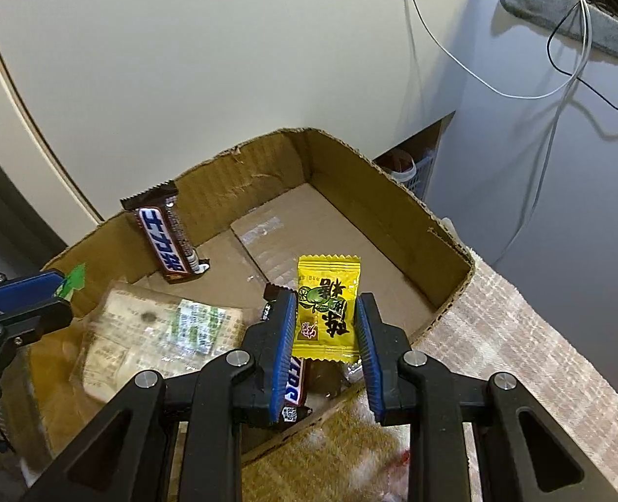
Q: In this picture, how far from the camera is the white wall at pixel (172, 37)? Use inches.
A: It's roughly 6.7in from the lens.
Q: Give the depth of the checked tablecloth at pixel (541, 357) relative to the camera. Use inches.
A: I'd say 6.2in.
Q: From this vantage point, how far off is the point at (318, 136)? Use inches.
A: Around 8.2in.
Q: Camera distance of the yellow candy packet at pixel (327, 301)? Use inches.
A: Depth: 4.8in.
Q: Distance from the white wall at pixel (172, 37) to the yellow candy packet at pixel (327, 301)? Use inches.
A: 8.6in
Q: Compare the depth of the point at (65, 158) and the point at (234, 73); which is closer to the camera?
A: The closer one is the point at (65, 158).
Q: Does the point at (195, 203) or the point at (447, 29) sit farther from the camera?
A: The point at (447, 29) is further.
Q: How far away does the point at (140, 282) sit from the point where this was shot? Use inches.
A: The depth is 8.5in.
